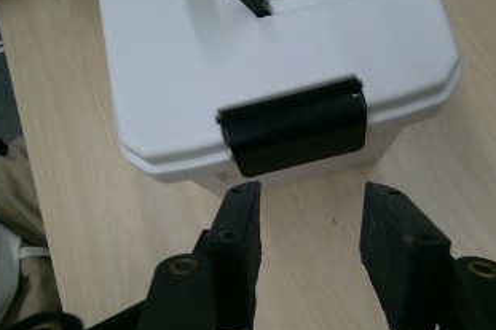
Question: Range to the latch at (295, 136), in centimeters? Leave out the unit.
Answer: 16.5

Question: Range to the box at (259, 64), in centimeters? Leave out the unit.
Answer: 16.9

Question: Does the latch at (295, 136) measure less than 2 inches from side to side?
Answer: Yes

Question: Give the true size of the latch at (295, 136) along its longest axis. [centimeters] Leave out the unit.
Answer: 6.7

